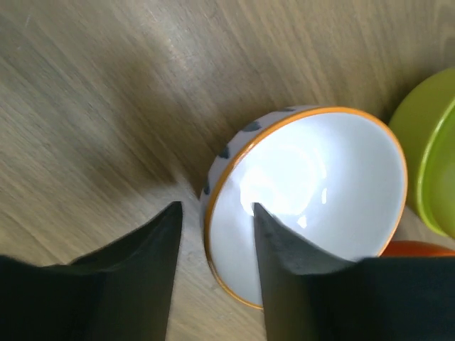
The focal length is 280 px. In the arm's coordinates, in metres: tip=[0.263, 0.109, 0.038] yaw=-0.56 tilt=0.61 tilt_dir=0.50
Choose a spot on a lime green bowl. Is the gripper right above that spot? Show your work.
Lime green bowl: pixel (426, 163)
Going straight down, the gripper lands at: (205, 190)
Error right in the image ≈ 0.106 m
Error up in the image ≈ 0.024 m
Image right, in the arm's axes = (cos(yaw), sin(yaw)) = (cos(-0.56), sin(-0.56)) = (0.847, -0.531)
Image up, in the arm's axes = (-sin(yaw), cos(yaw)) = (0.531, 0.847)
Move = error right × image right + error up × image up = 0.106 × (0.847, -0.531) + 0.024 × (0.531, 0.847) = (0.103, -0.036) m
Target = tip + move = (0.263, 0.109) + (0.103, -0.036) = (0.366, 0.073) m
Length of the move = √(0.103² + (-0.036)²) = 0.109 m
Lined up (within 0.02 m)? 0.109 ≥ 0.02, so no
